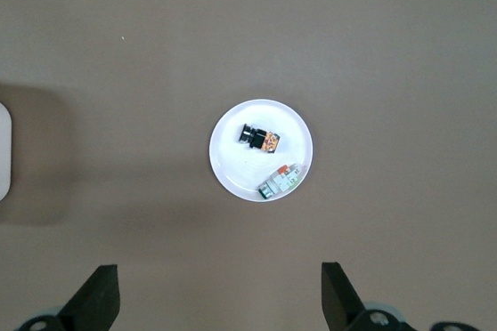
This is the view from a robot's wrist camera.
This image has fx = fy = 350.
The physical width of the white plate comes out to 18.4 cm.
In this image, the depth of the white plate is roughly 63.4 cm.
